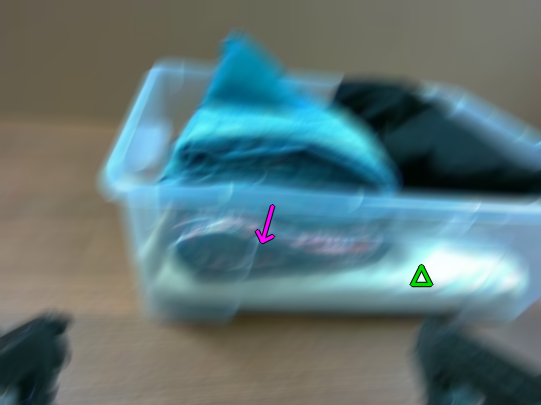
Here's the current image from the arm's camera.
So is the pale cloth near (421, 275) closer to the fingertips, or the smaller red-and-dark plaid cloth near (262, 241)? the smaller red-and-dark plaid cloth
